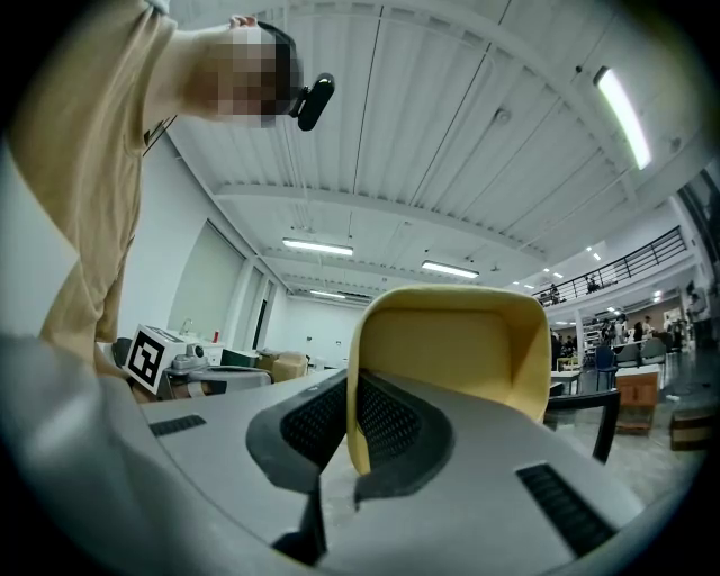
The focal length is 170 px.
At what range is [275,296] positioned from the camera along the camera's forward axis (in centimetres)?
484.9

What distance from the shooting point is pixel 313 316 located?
17.417 feet

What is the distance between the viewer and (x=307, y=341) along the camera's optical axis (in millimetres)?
5041

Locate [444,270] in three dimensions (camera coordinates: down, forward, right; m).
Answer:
(-0.248, 2.846, 1.565)

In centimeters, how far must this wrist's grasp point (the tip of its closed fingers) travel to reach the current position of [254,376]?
15.3

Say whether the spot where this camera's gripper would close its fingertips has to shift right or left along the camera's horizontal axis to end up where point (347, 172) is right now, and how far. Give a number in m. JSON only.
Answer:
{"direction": "left", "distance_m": 0.115}

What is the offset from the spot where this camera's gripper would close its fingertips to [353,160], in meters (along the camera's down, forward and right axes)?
(-1.341, 1.421, -0.037)

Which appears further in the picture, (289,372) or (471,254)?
(289,372)

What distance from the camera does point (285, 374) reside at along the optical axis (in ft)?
11.094

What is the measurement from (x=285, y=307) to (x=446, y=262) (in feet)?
15.699

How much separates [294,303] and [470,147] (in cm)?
556.3

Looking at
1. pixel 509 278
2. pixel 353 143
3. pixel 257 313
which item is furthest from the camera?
pixel 257 313

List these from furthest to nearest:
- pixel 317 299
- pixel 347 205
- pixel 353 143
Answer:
pixel 317 299 → pixel 347 205 → pixel 353 143

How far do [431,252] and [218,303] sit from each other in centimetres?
427.7

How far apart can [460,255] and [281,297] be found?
16.382 ft

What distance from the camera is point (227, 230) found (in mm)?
2516

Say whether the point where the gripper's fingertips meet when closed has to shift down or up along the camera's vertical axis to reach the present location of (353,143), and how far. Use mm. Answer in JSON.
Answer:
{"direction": "up", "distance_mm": 1404}

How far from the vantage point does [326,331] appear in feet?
17.081

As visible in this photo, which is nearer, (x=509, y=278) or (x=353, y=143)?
(x=353, y=143)

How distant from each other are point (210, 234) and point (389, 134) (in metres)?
3.120

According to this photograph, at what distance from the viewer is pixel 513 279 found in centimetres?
328.6

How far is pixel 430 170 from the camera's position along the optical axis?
148.6 cm

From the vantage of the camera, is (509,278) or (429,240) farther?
(509,278)

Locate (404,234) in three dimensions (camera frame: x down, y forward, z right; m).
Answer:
(-0.802, 2.612, 0.746)

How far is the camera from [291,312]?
5.242 meters

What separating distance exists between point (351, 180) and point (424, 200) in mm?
925

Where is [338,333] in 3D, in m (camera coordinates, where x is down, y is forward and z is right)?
(1.561, 5.212, -0.632)
